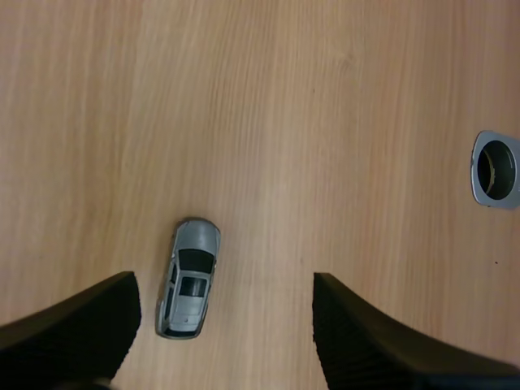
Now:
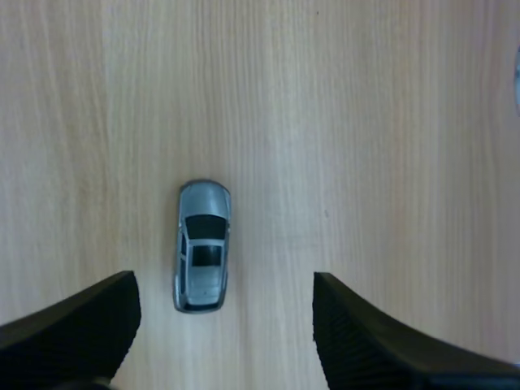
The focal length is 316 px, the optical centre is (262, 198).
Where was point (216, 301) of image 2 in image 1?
[194, 329]
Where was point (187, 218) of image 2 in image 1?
[180, 251]
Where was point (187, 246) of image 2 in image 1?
[177, 276]
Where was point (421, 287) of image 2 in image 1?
hidden
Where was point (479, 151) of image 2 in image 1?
[438, 222]
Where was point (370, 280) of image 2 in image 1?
hidden
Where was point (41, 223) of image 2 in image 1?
[47, 238]
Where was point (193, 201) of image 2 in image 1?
[188, 236]
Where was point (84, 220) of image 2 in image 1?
[85, 241]
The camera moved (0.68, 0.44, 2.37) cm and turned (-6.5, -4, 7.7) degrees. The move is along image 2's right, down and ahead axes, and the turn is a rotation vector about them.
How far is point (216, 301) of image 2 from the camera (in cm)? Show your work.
Match in image 1: (194, 329)
Lens distortion: small
With the camera's turn undone = (194, 329) rotated by (6.5, 4, -7.7) degrees = (234, 294)
Shift in x = 234 - 216 = 18 px
Pixels from centre = 234 - 262 = -28 px
Depth = (focal length * move right - pixels from centre * move ahead) / shift = (316 * 0.68 - (-28) * 2.37) / 18 = (214.88 - (-66.36)) / 18 = 281.24 / 18 = 15.6 cm
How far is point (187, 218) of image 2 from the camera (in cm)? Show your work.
Match in image 1: (180, 251)
Lens distortion: small
With the camera's turn undone = (180, 251) rotated by (6.5, 4, -7.7) degrees = (209, 223)
Shift in x = 209 - 187 = 22 px
Pixels from centre = 209 - 262 = -53 px
Depth = (focal length * move right - pixels from centre * move ahead) / shift = (316 * 0.68 - (-53) * 2.37) / 22 = (214.88 - (-125.61)) / 22 = 340.49 / 22 = 15.5 cm
